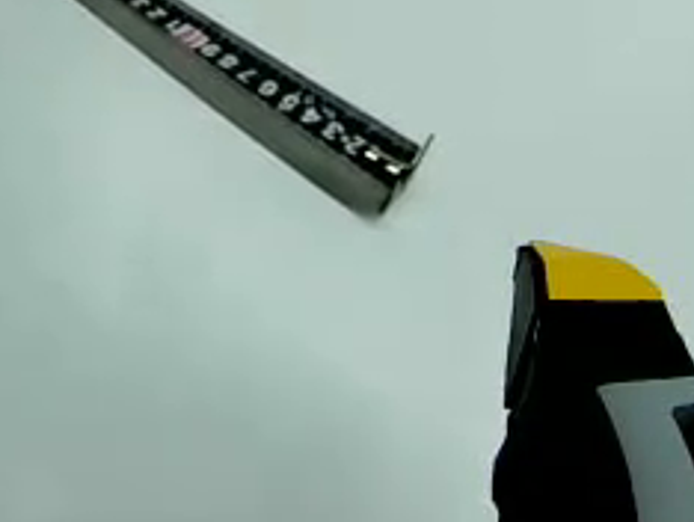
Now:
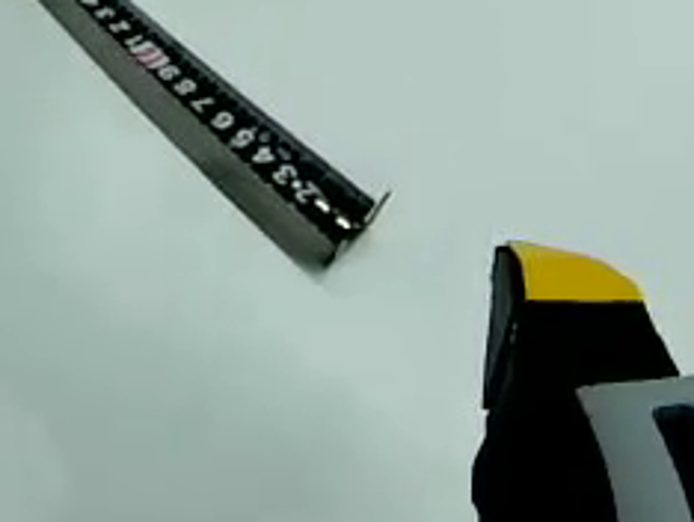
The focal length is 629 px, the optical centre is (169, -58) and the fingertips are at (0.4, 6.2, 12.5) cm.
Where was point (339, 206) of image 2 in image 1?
[388, 153]
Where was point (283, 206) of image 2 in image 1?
[335, 157]
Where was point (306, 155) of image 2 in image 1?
[351, 112]
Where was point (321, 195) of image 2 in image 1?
[370, 145]
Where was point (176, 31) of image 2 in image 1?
[209, 13]
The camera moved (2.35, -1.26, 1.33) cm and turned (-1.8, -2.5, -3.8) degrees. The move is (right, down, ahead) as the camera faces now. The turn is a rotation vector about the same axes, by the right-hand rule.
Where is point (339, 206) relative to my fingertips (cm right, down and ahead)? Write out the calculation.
In image 1: (388, 153)
Lens distortion: large, but it has little effect on this depth
Corrected for the turn = (388, 153) rotated by (1.8, 2.5, 3.8) degrees = (403, 149)
Parallax in x = 403 − 339 = 64 px
Pixels from centre = 403 − 169 = 234 px
Depth = (focal length × move right − pixels from centre × move ahead) ÷ parallax = (629 × 2.35 − 234 × 1.33) ÷ 64 = (1478.15 − 311.22) ÷ 64 = 1166.93 ÷ 64 = 18.2 cm
Right of the camera ≈ 5.4 cm
Down from the camera ≈ 8.4 cm
From the fingertips = (right, down, depth) − fingertips = (5.4, 8.4, 18.2) − (0.4, 6.2, 12.5) = (5.0, 2.2, 5.7) cm
Would closing now pinch that exact spot? no
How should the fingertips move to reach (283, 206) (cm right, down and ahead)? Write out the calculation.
In image 1: (335, 157)
Lens distortion: large, but it has little effect on this depth
Corrected for the turn = (335, 157) rotated by (1.8, 2.5, 3.8) degrees = (349, 149)
Parallax in x = 349 − 283 = 66 px
Pixels from centre = 349 − 169 = 180 px
Depth = (focal length × move right − pixels from centre × move ahead) ÷ parallax = (629 × 2.35 − 180 × 1.33) ÷ 66 = (1478.15 − 239.4) ÷ 66 = 1238.75 ÷ 66 = 18.8 cm
Right of the camera ≈ 3.7 cm
Down from the camera ≈ 8.5 cm
From the fingertips = (right, down, depth) − fingertips = (3.7, 8.5, 18.8) − (0.4, 6.2, 12.5) = (3.3, 2.3, 6.3) cm
Would closing now pinch that exact spot? no
